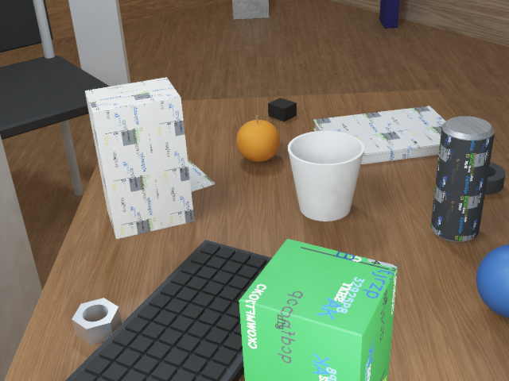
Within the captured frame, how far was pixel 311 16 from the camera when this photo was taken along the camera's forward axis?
3.738 m

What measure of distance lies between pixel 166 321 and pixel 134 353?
0.157 ft

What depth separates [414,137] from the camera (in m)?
0.921

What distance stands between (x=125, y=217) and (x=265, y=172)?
0.717ft

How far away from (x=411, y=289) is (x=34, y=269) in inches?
34.69

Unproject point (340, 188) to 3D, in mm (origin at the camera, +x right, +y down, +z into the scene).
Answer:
(99, -2, 747)

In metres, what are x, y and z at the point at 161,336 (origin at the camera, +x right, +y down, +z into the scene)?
(-0.085, 0.133, 0.594)

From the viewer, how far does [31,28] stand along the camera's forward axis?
71.12 inches

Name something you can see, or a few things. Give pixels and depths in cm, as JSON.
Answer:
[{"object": "block", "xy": [282, 109], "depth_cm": 101.6}, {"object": "book", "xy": [390, 132], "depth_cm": 93.8}]

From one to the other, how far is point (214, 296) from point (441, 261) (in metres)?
0.249

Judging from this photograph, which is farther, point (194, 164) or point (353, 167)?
point (194, 164)

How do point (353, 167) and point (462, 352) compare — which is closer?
point (462, 352)

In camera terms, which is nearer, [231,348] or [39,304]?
[231,348]

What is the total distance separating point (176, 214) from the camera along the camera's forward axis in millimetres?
774

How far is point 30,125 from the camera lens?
1.492 m

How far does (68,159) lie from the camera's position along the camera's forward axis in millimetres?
2027

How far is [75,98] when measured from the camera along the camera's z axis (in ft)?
5.210

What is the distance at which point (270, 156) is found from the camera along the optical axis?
35.25 inches
